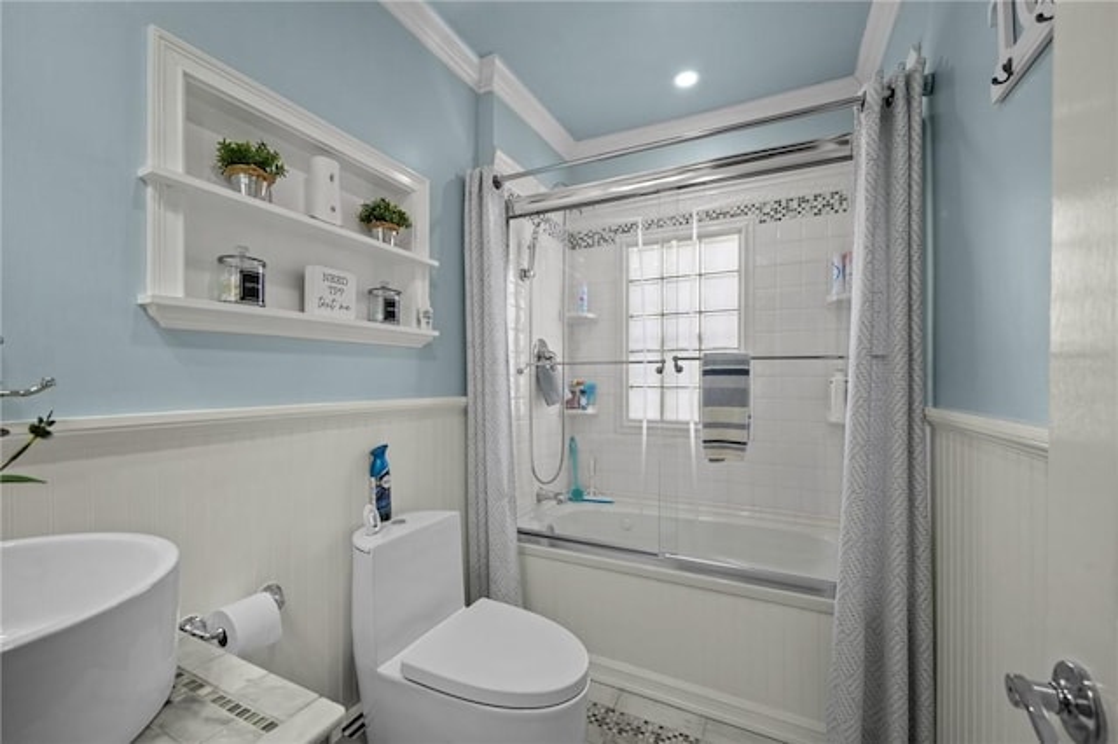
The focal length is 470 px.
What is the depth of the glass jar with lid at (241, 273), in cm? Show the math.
Endpoints: (241, 247), (241, 304)
Physical span ≈ 14.5 cm
Span in pixels = 304 - 247 = 57 px
Depth = focal length × physical span / span in pixels = 470 × 14.5 / 57 = 119.6 cm
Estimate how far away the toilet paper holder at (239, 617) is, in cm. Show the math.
Endpoints: (179, 630), (282, 589)
Physical span ≈ 25.0 cm
Span in pixels = √((282 - 179)² + (630 - 589)²) = 111 px
Depth = focal length × physical span / span in pixels = 470 × 25.0 / 111 = 105.9 cm
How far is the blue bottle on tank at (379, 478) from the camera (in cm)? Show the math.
Endpoints: (378, 445), (382, 523)
Physical span ≈ 25.8 cm
Span in pixels = √((382 - 378)² + (523 - 445)²) = 78 px
Depth = focal length × physical span / span in pixels = 470 × 25.8 / 78 = 155.5 cm
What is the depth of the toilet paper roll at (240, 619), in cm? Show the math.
Endpoints: (207, 626), (275, 598)
Physical span ≈ 17.8 cm
Span in pixels = √((275 - 207)² + (626 - 598)²) = 74 px
Depth = focal length × physical span / span in pixels = 470 × 17.8 / 74 = 113.1 cm
